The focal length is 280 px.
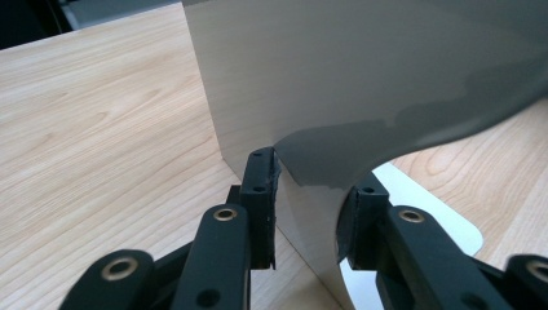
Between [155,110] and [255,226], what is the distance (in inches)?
7.78

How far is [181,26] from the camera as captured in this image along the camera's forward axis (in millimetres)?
380

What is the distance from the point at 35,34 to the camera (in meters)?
1.198

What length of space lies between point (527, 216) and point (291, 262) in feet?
0.431

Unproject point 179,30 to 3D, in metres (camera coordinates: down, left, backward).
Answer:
(-0.166, 0.126, -0.370)

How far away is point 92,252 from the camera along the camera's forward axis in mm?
148

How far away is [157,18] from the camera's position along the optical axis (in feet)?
1.335

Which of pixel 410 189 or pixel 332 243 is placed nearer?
pixel 332 243

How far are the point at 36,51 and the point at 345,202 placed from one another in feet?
1.414

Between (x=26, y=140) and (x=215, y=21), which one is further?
(x=26, y=140)

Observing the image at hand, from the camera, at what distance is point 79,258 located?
145mm

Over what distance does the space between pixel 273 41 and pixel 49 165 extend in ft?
0.658

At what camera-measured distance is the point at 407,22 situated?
0.048m

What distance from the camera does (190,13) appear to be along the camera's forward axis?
0.409 feet

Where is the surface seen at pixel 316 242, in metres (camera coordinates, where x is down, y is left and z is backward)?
(0.032, -0.015, -0.102)

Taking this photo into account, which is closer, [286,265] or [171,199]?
[286,265]

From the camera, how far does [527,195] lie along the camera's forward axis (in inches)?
6.32

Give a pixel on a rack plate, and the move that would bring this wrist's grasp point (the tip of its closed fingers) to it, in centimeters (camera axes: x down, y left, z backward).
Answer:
(361, 78), offset (-2.4, -0.9, 5.3)
